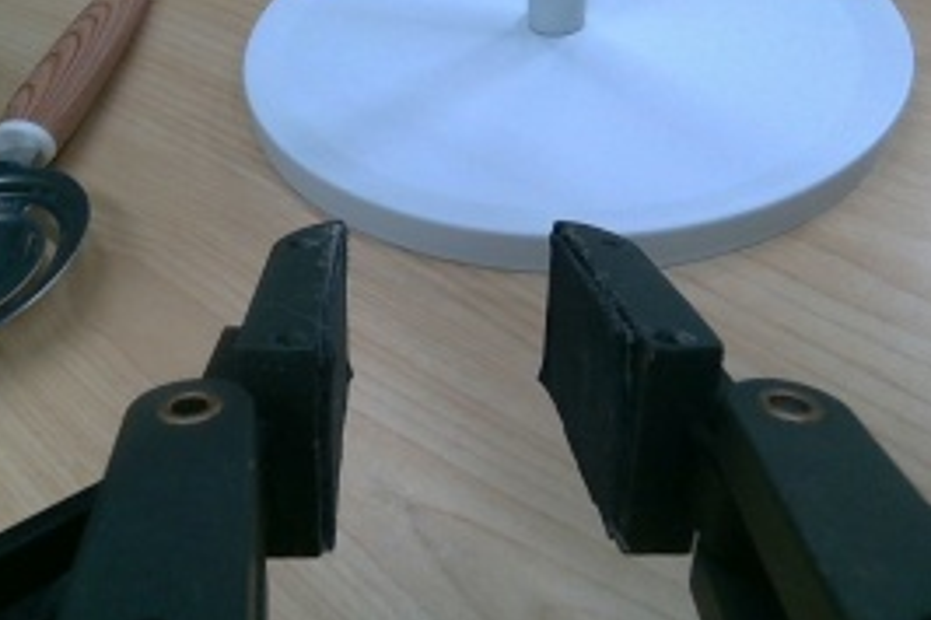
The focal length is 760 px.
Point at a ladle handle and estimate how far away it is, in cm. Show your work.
Pixel: (54, 99)
Edges: (50, 52), (100, 90)
Span in pixels = √((100 - 50)² + (90 - 52)²) = 63 px
Actual span ≈ 2.2 cm
Distance = focal length · actual span / span in pixels = 760 · 2.2 / 63 = 26.5 cm
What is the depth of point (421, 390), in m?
0.17
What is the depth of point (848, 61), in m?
0.22
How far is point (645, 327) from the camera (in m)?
0.08
